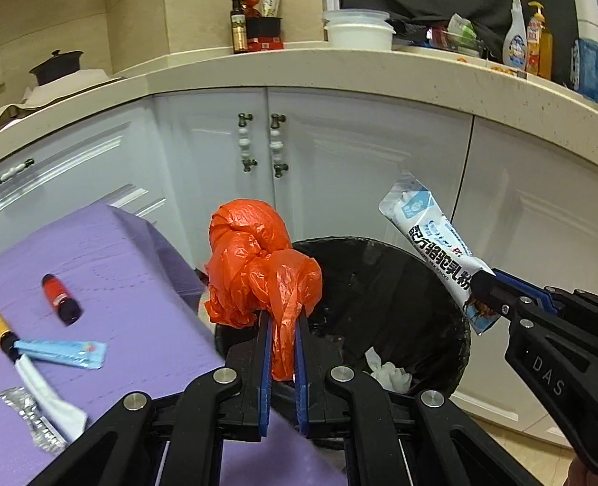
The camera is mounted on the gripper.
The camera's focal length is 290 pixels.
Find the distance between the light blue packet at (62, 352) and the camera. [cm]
15 centimetres.
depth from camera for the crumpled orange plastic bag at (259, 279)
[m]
0.12 metres.
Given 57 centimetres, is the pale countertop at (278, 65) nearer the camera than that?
Yes.
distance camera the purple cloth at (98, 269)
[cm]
24 centimetres.
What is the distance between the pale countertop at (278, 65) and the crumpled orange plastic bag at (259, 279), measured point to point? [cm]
40 centimetres.
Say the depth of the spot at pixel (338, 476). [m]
0.12 metres.
